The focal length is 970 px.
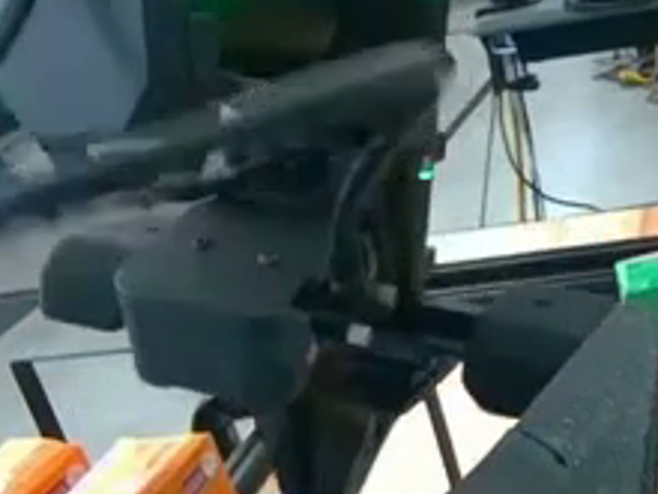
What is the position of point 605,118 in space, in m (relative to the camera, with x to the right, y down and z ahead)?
(1.074, -0.501, 3.662)

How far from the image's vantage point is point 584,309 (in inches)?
11.86

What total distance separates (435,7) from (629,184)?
287.7 cm

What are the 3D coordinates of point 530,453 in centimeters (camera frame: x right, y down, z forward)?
(1.5, 1.5, 7.0)

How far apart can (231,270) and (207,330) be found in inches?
0.66

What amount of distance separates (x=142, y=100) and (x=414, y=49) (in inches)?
3.57

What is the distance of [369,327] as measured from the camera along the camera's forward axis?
31.7 cm

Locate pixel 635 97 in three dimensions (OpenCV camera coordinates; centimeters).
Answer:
(124.3, -60.9, 379.6)

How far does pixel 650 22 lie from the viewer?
1054 millimetres

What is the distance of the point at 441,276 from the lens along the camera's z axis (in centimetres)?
83.9

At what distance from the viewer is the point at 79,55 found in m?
0.240

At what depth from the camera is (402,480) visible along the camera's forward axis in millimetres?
614

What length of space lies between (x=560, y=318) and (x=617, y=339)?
0.209 meters

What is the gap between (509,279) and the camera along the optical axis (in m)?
0.806

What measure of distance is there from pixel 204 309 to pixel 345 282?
0.038 meters

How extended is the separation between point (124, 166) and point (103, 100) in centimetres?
1.6

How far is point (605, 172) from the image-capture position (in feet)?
10.427

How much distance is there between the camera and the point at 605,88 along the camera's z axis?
4.026 m
